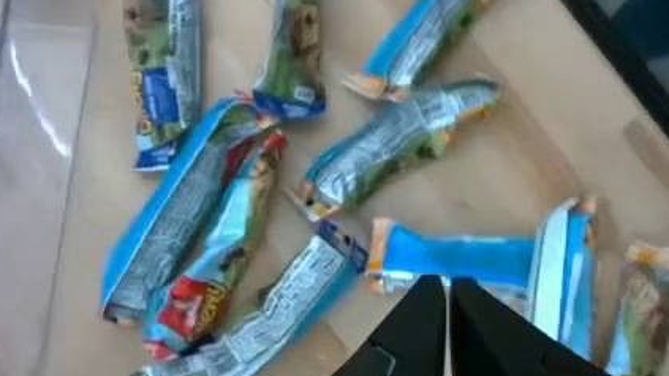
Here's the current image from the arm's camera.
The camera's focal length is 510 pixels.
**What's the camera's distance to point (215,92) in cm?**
29.9

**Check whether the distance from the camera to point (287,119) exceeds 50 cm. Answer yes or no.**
no

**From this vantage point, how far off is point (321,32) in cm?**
30.6

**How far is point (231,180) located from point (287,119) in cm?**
4.5

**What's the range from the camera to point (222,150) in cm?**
26.9

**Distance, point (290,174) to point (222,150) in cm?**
4.0

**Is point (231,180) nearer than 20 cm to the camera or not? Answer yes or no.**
no

